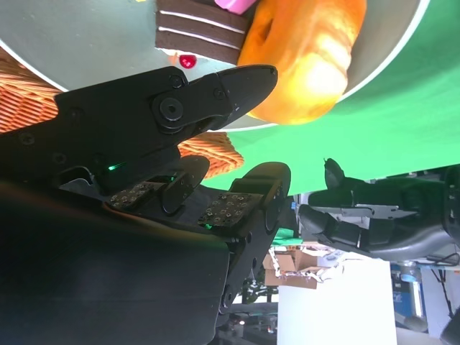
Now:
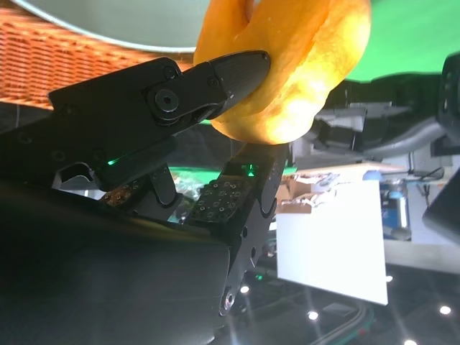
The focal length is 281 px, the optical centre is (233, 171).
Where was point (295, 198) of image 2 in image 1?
[300, 270]
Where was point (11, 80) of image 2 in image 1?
hidden
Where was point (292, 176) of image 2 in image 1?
[298, 247]
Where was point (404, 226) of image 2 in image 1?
[419, 315]
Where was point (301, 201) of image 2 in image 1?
[306, 274]
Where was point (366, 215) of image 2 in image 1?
[376, 298]
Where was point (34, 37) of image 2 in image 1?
hidden
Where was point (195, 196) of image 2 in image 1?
hidden
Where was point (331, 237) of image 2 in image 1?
[337, 319]
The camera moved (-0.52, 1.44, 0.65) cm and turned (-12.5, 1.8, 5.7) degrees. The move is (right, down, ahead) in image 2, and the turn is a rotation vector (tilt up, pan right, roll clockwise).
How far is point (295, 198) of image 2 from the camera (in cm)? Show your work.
Same point in image 1: (300, 270)
Lens distortion: small
Corrected for the turn = (300, 270) rotated by (12.5, -1.8, -5.7) degrees = (294, 198)
Disparity in x = 294 - 295 = -1 px, too small to triangulate
Depth by eye: about 229.3 cm
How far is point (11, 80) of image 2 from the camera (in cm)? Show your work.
Same point in image 1: hidden, so can't triangulate
Depth by eye: about 31.1 cm
